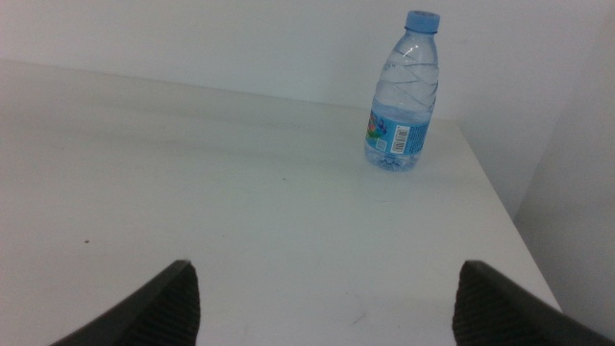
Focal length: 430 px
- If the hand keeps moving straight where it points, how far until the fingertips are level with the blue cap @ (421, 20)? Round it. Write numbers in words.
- thirty-five centimetres
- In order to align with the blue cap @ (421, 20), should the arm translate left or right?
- right
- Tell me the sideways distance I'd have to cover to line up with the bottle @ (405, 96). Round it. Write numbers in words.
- nine centimetres right
